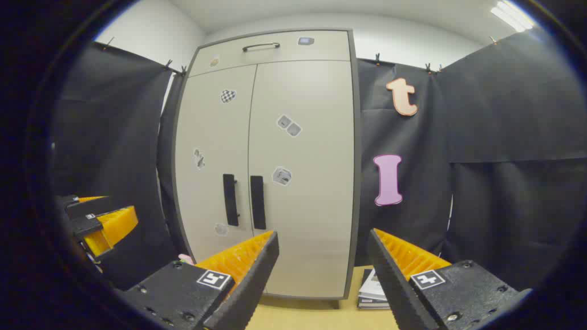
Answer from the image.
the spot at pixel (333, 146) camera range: 406 mm
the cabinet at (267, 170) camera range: 432 mm
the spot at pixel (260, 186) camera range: 424 mm
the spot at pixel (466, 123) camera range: 660 mm
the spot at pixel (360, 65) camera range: 958 mm
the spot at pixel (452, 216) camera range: 777 mm
